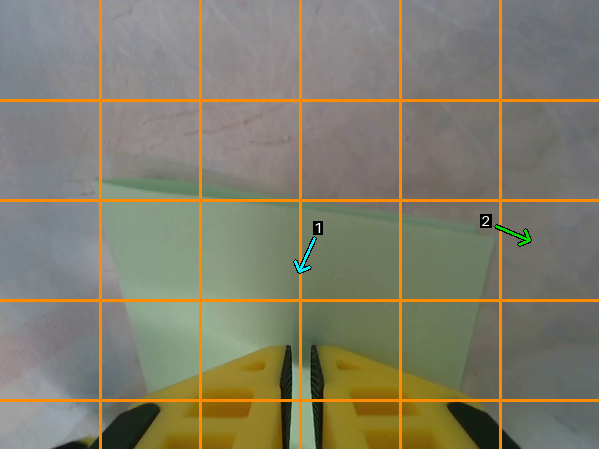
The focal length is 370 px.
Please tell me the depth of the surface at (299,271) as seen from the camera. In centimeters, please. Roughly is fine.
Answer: Approx. 8 cm.
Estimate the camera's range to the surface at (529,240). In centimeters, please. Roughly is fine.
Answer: Approx. 6 cm.
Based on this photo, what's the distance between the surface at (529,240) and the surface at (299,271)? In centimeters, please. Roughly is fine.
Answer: Approx. 5 cm.
